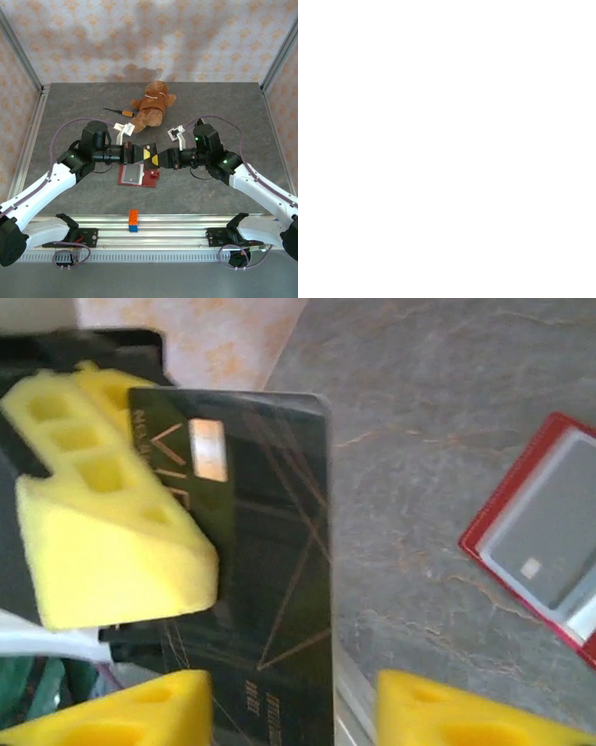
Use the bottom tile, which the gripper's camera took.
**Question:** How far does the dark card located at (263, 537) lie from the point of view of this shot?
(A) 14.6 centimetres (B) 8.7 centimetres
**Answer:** (B)

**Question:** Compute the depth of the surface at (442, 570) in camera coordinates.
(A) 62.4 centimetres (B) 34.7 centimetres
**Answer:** (B)

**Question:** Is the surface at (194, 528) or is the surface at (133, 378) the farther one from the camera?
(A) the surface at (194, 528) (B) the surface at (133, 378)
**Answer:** (B)

